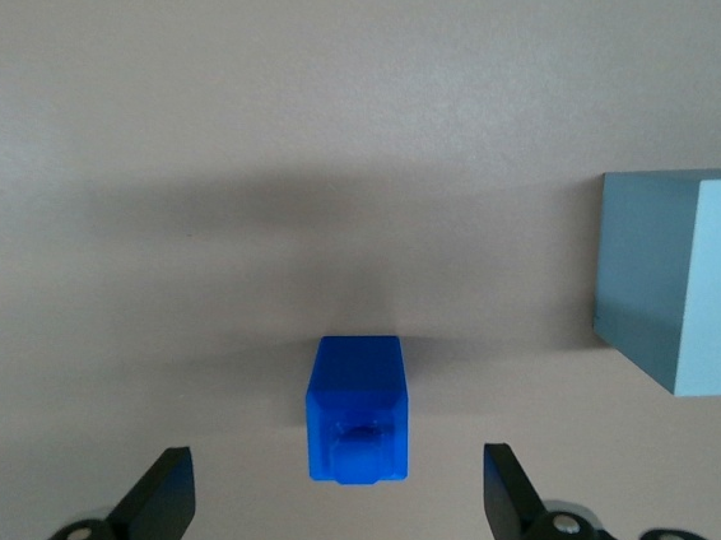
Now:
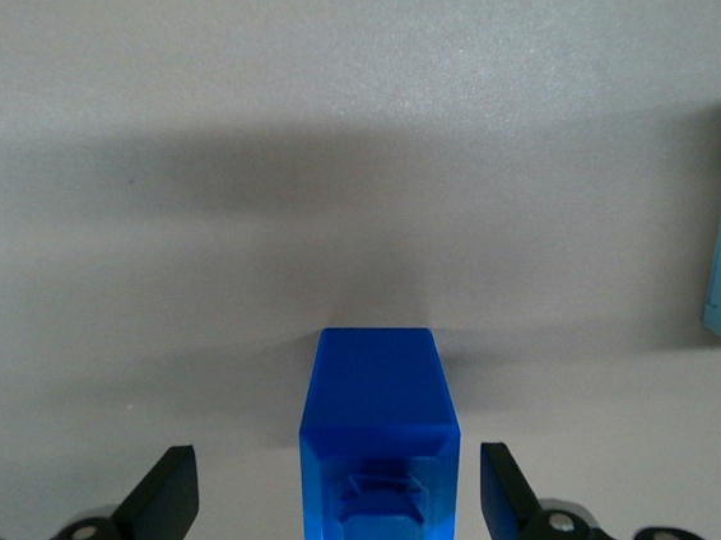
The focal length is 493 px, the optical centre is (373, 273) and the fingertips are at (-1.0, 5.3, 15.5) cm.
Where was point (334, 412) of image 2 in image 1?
[331, 379]
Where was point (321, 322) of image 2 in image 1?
[321, 331]
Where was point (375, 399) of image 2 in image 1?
[356, 376]
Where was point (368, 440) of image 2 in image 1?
[351, 399]
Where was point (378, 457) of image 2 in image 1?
[357, 410]
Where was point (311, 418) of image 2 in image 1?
[314, 385]
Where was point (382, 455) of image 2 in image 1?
[360, 409]
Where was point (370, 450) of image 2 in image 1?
[352, 405]
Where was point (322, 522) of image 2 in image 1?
[321, 455]
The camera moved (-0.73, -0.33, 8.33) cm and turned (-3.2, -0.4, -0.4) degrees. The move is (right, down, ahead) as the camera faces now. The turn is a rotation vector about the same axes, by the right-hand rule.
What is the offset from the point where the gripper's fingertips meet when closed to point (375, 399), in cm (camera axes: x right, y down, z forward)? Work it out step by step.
Same point in image 1: (356, 376)
Lens distortion: small
With the camera's turn undone = (356, 376) rotated by (3.2, 0.4, 0.4) degrees = (359, 347)
Parallax in y = 347 − 399 = -52 px
Pixels from centre = 347 − 273 = 74 px
Depth = (focal length × move down − pixels from centre × move ahead) ÷ parallax = (493 × (-0.33) − 74 × 8.33) ÷ (-52) = (-162.69 − 616.42) ÷ (-52) = -779.11 ÷ (-52) = 15.0 cm
Right of the camera = (x − centre x) × depth ÷ focal length = (375 − 373) × 15.0 ÷ 493 = 0.1 cm
Down from the camera = (y − centre y) × depth ÷ focal length = (399 − 273) × 15.0 ÷ 493 = 3.8 cm
Offset = (right, down, depth) − fingertips = (0.1, 3.8, 15.0) − (-1.0, 5.3, 15.5) = (1.1, -1.5, -0.5) cm
If I closed now, would that point be between the fingertips? maybe
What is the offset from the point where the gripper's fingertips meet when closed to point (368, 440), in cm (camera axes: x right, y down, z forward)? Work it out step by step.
Same point in image 1: (351, 399)
Lens distortion: small
With the camera's turn undone = (351, 399) rotated by (3.2, 0.4, 0.4) degrees = (354, 370)
Parallax in y = 370 − 440 = -70 px
Pixels from centre = 370 − 273 = 97 px
Depth = (focal length × move down − pixels from centre × move ahead) ÷ parallax = (493 × (-0.33) − 97 × 8.33) ÷ (-70) = (-162.69 − 808.01) ÷ (-70) = -970.7 ÷ (-70) = 13.9 cm
Right of the camera = (x − centre x) × depth ÷ focal length = (368 − 373) × 13.9 ÷ 493 = -0.1 cm
Down from the camera = (y − centre y) × depth ÷ focal length = (440 − 273) × 13.9 ÷ 493 = 4.7 cm
Offset = (right, down, depth) − fingertips = (-0.1, 4.7, 13.9) − (-1.0, 5.3, 15.5) = (0.9, -0.6, -1.6) cm
If I closed now, would that point be between the fingertips? yes
